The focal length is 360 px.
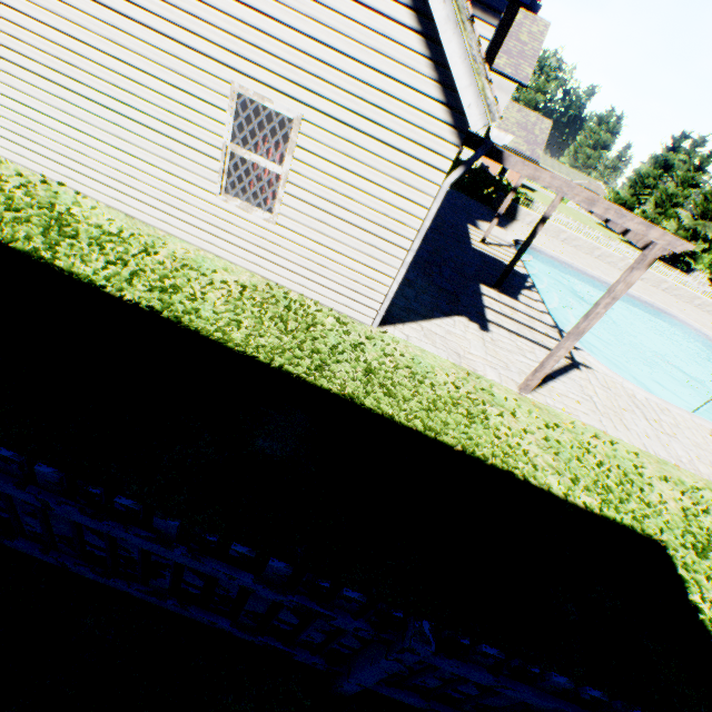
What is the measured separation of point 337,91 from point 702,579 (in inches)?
320

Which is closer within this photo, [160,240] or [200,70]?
[200,70]

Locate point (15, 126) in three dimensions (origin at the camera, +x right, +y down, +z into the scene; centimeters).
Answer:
(-546, -368, 570)

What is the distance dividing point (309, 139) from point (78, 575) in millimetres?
5331

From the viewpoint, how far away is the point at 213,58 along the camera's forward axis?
4660 mm

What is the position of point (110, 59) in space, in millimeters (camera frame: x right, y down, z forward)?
(-3383, -4089, 4910)

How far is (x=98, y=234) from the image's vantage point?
544 cm

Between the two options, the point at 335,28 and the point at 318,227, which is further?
the point at 318,227

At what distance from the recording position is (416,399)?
17.1ft

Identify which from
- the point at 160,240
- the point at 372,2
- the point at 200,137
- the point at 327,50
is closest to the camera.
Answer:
the point at 372,2

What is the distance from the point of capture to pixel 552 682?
191 cm

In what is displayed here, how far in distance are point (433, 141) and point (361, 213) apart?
1.33m

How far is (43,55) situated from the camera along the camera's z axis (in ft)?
16.6

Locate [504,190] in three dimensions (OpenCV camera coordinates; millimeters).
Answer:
(10469, -11645, 25094)

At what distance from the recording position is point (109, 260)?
4.90m

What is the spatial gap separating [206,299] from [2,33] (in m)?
4.63

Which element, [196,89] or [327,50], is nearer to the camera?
[327,50]

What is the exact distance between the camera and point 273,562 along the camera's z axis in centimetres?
180

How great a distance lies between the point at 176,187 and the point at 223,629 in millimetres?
5969

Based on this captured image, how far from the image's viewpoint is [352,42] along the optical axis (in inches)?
169

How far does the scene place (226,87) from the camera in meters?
4.81

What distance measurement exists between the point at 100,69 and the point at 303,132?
9.88 ft

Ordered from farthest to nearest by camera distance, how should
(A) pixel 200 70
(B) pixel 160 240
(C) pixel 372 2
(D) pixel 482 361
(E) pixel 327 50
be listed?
1. (D) pixel 482 361
2. (B) pixel 160 240
3. (A) pixel 200 70
4. (E) pixel 327 50
5. (C) pixel 372 2
